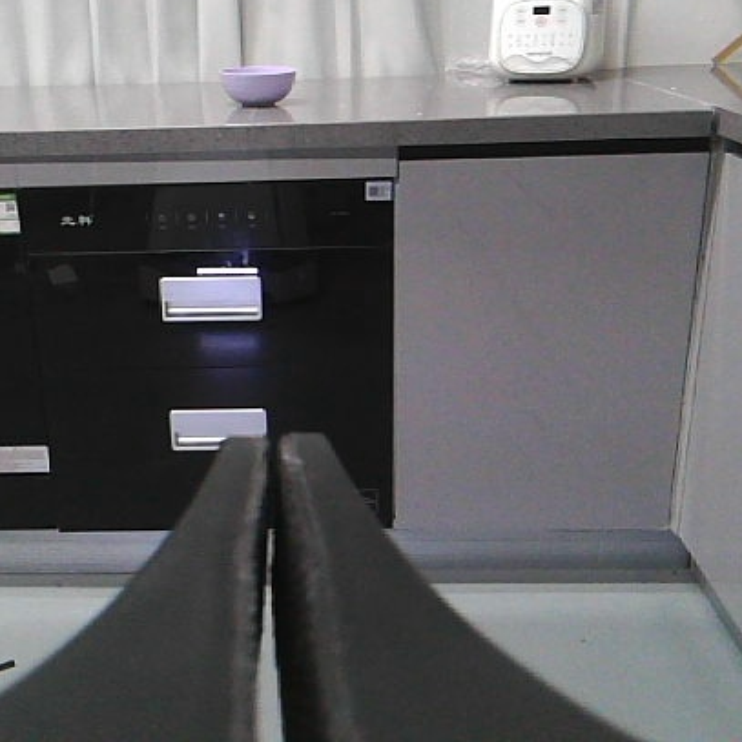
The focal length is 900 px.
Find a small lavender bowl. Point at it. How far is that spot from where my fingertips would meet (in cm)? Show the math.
Where the fingertips would meet: pixel (275, 506), depth ≈ 12.0 cm
Small lavender bowl: pixel (254, 84), depth ≈ 148.0 cm
Forward = object depth − fingertip depth = 148.0 − 12.0 = 136.0 cm
Right of the fingertips ≈ -3.3 cm
Down from the fingertips ≈ -35.2 cm
Total distance = √(forward² + right² + down²) = √(136.0² + (-3.3)² + (-35.2)²) = 140.5 cm
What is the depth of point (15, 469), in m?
1.570
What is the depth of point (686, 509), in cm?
147.6
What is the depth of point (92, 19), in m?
1.924
